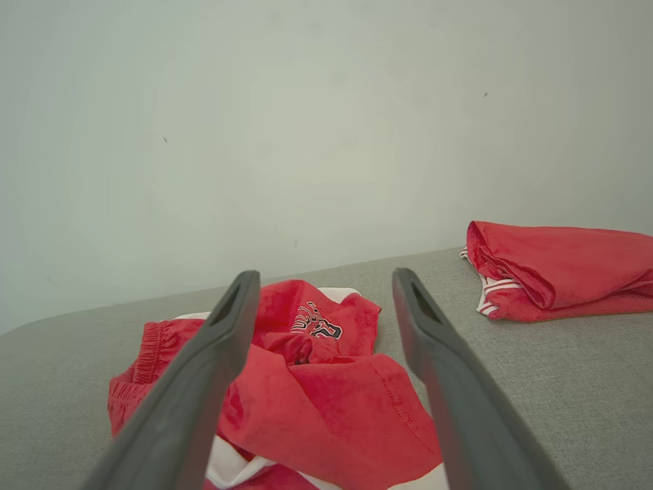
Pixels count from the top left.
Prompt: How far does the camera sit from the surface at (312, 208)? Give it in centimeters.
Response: 65.4 centimeters

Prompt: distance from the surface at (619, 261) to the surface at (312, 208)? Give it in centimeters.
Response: 47.5 centimeters

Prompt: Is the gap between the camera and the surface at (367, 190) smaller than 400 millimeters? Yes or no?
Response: no

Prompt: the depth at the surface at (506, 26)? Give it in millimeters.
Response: 529 millimeters

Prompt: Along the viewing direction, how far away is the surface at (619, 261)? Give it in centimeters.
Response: 30.6 centimeters

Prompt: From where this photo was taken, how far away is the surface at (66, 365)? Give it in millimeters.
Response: 399 millimeters

